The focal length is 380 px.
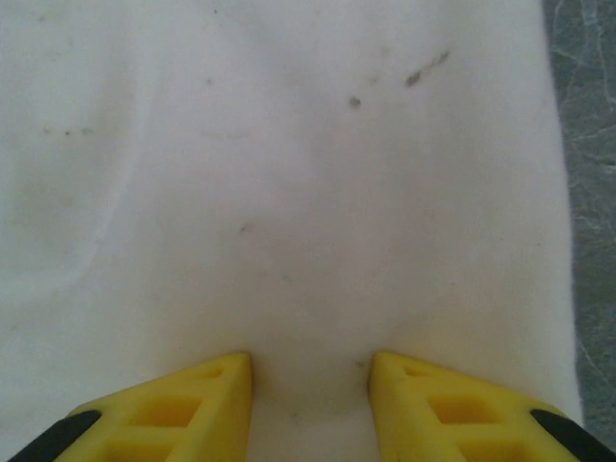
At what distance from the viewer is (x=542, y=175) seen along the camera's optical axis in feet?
0.273

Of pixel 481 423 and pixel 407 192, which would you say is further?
pixel 407 192

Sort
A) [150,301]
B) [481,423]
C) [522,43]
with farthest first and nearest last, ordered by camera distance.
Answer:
[150,301] > [522,43] > [481,423]

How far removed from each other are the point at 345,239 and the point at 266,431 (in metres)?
0.057

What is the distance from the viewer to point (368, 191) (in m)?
0.091

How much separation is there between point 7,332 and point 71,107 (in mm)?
66

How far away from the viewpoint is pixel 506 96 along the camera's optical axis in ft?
0.273

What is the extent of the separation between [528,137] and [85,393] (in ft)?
0.434

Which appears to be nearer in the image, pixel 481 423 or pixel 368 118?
pixel 481 423

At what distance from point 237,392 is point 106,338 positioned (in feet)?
0.165

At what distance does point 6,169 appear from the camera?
0.100 metres

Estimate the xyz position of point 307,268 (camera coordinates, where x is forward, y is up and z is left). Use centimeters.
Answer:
(9.5, -0.9, 0.0)

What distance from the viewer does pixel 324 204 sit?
0.304 feet

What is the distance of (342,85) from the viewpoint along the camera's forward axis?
9.1 cm

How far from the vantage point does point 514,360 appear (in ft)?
0.289

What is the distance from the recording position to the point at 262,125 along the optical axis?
94 mm

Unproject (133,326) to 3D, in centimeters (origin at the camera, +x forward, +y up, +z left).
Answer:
(10.3, -2.6, 4.8)

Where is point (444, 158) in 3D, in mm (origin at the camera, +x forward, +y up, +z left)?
(87, 17, -32)

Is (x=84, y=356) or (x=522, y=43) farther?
(x=84, y=356)

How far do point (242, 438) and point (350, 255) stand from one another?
0.155 feet

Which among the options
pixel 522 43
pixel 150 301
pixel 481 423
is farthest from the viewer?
pixel 150 301

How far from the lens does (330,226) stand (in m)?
0.093

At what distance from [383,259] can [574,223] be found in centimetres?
4.3
